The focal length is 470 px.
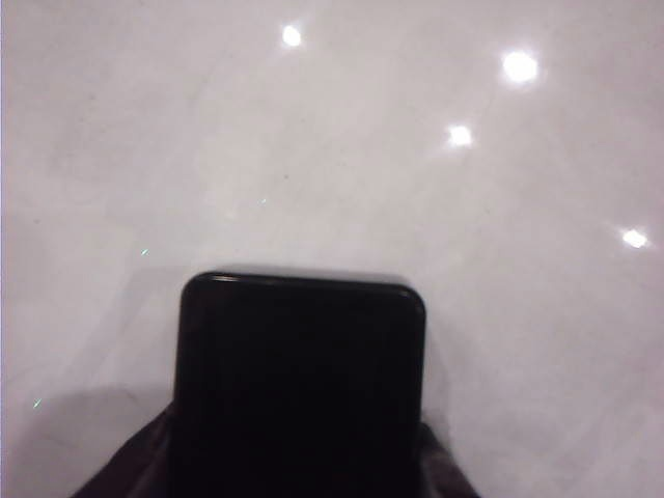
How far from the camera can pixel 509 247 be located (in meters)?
0.110

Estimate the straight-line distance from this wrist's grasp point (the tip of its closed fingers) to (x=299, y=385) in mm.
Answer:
9

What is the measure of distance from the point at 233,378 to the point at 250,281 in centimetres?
2.0

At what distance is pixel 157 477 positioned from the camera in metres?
0.083

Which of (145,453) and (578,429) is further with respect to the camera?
(578,429)

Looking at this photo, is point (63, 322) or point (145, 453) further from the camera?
point (63, 322)

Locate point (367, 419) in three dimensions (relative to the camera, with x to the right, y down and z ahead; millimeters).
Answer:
(6, 36, 100)

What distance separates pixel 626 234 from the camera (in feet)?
0.357

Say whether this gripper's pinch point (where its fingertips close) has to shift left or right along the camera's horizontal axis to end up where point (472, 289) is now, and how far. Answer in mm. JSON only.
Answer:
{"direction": "right", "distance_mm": 41}

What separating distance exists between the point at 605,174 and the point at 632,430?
0.194 feet

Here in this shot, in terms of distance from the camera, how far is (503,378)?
0.362 feet

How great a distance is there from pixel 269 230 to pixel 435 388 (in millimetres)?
54

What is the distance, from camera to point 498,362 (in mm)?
111

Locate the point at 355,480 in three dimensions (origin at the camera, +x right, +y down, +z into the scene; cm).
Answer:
(0.4, 4.8, 9.8)

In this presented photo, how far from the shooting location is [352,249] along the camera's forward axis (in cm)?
11.3

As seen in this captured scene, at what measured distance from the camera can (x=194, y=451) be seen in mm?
94

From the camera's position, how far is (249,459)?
0.316ft

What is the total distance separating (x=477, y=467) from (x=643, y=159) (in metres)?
0.081

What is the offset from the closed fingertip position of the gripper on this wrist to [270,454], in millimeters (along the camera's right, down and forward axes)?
(-5, 5, 1)

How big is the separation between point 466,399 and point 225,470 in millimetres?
56

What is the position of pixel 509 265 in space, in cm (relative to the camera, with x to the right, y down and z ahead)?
(4.0, 0.4, 11.0)

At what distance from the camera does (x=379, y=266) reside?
4.42 inches

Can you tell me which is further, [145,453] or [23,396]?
[23,396]

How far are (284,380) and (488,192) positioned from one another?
6.3cm
